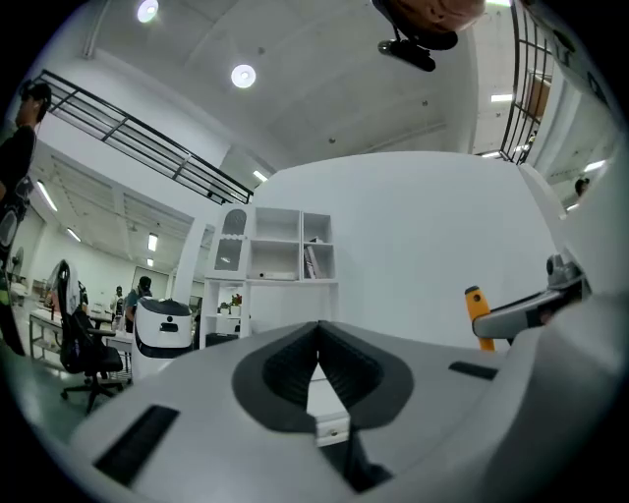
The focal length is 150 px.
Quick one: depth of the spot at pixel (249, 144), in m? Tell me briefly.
The spot at pixel (249, 144) sits 3.217 metres from the camera.

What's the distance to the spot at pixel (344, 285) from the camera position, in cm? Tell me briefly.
In camera coordinates, the spot at pixel (344, 285) has a depth of 136.6 centimetres.

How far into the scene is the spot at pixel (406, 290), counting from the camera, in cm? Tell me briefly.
In this image, the depth of the spot at pixel (406, 290) is roughly 105.9 centimetres.

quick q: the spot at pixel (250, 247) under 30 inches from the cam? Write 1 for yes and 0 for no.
0

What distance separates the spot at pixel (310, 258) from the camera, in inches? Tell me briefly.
The spot at pixel (310, 258) lies at roughly 46.4 inches from the camera.

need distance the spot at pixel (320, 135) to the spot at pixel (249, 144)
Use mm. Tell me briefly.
Straight-line distance, the spot at pixel (320, 135) to the spot at pixel (249, 144): 2244 millimetres.

